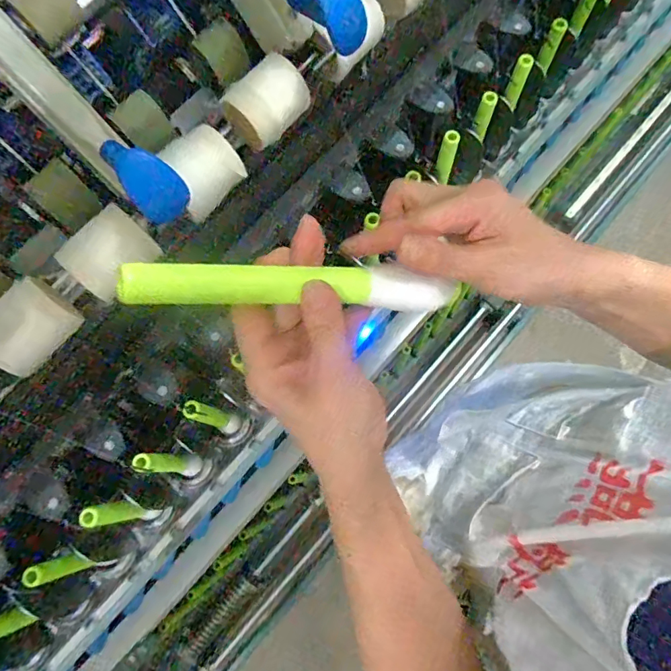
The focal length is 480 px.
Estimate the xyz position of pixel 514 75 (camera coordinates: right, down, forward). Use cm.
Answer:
(21.9, -31.8, 58.5)

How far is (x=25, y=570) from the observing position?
45.7 cm

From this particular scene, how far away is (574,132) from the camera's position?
1.001 metres

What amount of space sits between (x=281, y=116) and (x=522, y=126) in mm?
554

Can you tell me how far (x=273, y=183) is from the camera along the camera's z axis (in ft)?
1.592

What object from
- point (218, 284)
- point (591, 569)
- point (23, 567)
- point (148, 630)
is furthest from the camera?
point (148, 630)

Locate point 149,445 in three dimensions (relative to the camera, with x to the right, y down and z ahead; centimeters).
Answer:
(-19.1, 11.3, 49.2)

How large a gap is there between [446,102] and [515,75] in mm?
114

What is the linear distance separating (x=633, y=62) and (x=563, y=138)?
192 millimetres

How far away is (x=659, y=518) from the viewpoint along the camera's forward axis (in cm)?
25.7

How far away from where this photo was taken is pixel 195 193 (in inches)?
11.60

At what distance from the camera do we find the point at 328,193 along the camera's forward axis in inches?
19.99

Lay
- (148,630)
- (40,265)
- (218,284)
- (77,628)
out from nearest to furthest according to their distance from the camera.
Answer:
1. (218,284)
2. (40,265)
3. (77,628)
4. (148,630)

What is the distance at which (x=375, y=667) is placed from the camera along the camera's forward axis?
0.315 m

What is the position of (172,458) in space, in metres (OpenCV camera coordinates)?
(-0.180, 0.136, 0.528)

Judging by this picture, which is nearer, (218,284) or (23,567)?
(218,284)

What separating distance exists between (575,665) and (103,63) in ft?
1.405

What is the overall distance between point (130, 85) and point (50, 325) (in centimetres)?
16.9

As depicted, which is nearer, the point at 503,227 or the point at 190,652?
the point at 503,227

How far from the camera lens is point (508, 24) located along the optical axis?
550 millimetres

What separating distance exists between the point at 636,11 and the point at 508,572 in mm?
901

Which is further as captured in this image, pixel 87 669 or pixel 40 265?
pixel 87 669

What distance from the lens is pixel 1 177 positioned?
0.294 m
